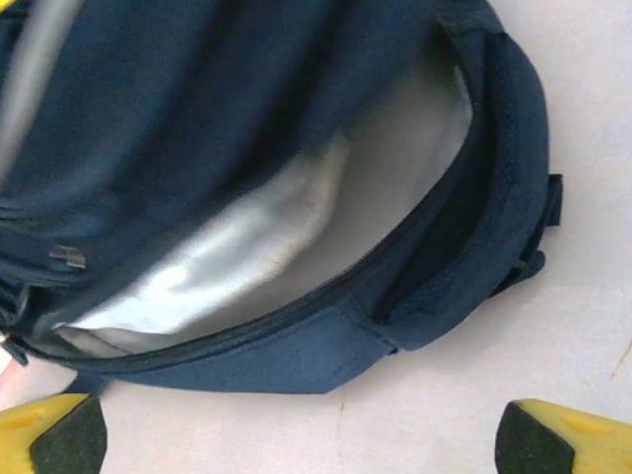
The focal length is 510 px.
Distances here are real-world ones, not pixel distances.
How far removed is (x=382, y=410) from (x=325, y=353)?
55 millimetres

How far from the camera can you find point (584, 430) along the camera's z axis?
0.260ft

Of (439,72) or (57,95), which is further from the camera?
(439,72)

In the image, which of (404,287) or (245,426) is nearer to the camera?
(404,287)

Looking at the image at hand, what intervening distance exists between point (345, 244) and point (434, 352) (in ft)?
0.246

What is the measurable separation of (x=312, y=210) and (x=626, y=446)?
152 mm

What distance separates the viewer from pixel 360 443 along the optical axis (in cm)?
25.1

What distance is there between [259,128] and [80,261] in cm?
10.0

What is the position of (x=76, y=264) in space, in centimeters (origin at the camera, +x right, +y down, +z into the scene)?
(-10.7, 1.2, 22.3)

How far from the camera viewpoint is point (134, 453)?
0.969 ft

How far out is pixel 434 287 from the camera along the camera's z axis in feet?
0.698

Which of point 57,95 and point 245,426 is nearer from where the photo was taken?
point 57,95

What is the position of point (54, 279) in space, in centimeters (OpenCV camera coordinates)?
(-12.1, 2.0, 23.1)

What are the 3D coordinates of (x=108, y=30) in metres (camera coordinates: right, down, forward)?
(-0.079, -0.078, 0.190)

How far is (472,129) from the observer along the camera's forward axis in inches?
8.52

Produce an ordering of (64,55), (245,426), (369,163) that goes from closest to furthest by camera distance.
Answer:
(64,55)
(369,163)
(245,426)

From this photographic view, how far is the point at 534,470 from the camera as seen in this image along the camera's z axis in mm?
83

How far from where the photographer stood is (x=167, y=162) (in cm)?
20.1

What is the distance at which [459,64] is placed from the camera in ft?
0.763

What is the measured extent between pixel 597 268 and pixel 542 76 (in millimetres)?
113

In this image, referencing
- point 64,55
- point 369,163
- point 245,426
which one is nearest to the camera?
point 64,55

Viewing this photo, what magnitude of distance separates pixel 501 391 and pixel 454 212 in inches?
3.47

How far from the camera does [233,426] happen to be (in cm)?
27.9
